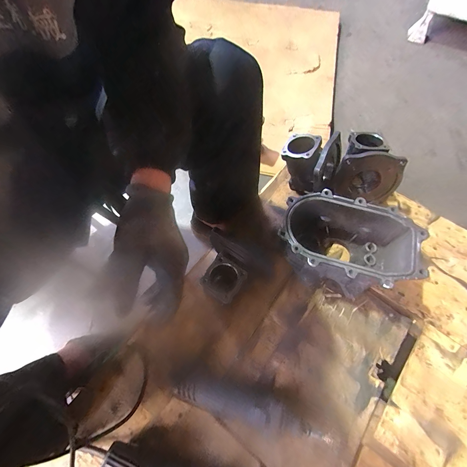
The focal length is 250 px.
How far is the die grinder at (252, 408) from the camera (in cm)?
45.7
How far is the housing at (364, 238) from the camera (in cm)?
55.1
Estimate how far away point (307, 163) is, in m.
0.574
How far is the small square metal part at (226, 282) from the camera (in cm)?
46.5
